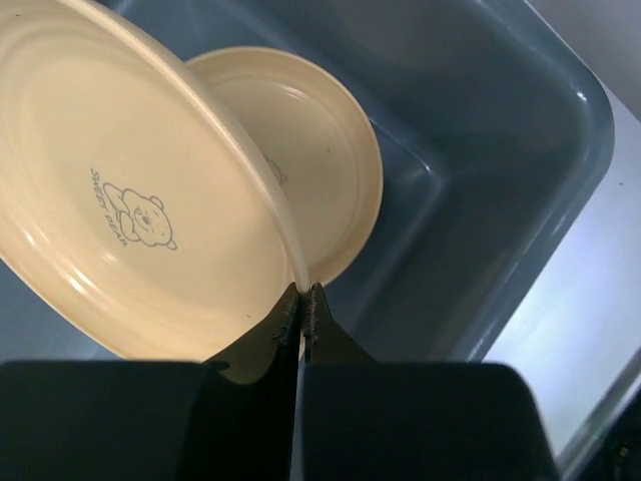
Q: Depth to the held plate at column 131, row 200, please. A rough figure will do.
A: 0.17 m from the camera.
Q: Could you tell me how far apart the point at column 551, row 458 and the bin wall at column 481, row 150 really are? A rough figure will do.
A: Estimated: 0.30 m.
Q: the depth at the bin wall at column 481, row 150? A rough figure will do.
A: The camera is 0.30 m from the bin wall at column 481, row 150.
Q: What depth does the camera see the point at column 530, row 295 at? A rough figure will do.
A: 0.37 m.
